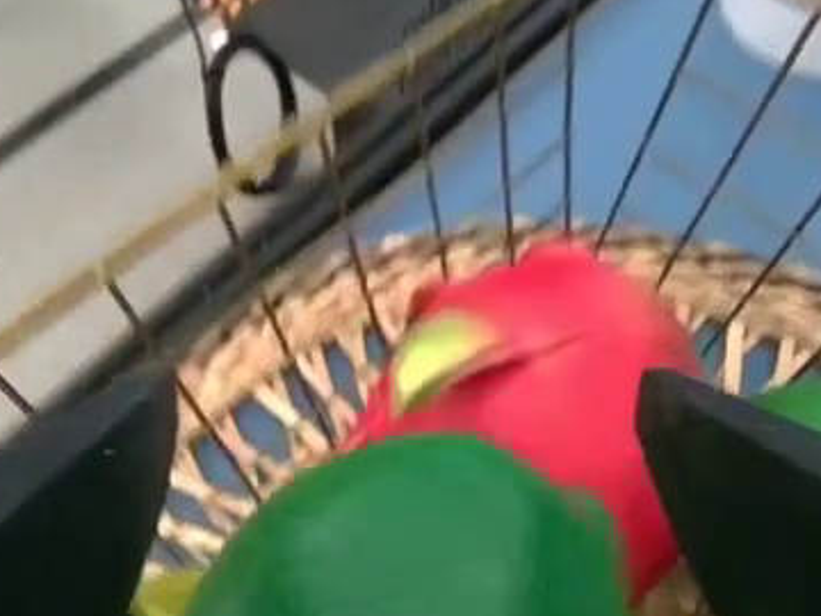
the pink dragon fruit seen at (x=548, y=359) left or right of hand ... Right
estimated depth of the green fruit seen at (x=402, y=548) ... 11.2 cm
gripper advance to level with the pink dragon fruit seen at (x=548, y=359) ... 5.0 cm
